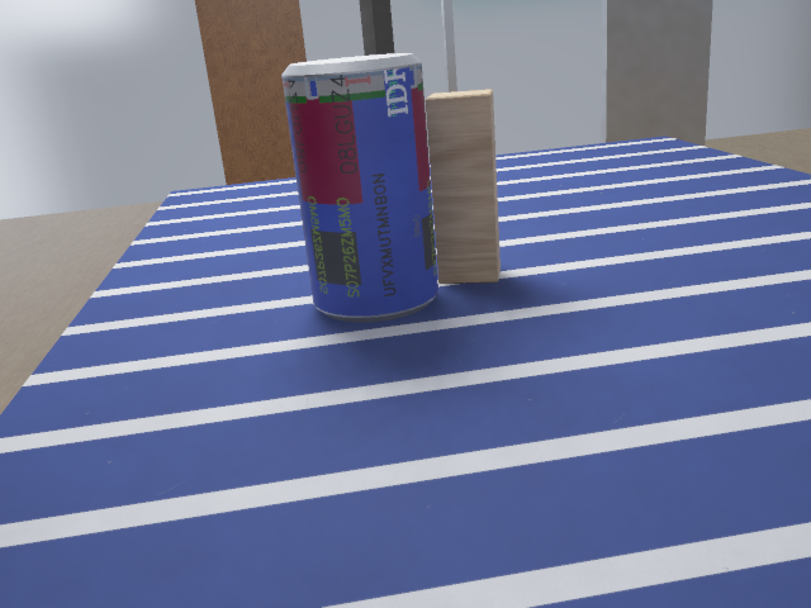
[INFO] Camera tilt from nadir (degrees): 70 deg
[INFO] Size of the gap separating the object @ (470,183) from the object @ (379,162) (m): 0.006m
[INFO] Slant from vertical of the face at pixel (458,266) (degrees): 0 deg
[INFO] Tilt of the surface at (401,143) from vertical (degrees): 0 deg
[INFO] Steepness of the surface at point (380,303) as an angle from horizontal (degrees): 90 deg
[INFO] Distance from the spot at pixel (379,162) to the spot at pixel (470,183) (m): 0.068m
